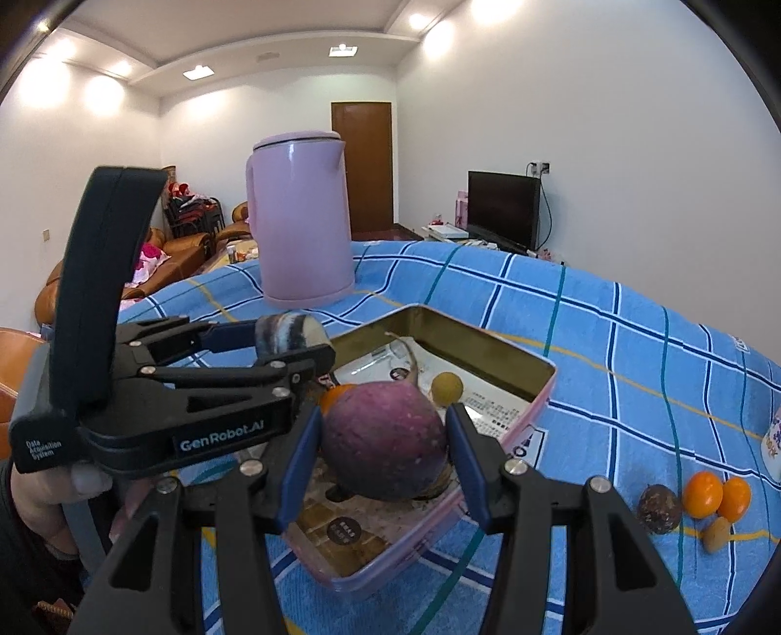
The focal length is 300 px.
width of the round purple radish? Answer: 0.045 m.
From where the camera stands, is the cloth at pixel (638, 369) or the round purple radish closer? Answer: The round purple radish.
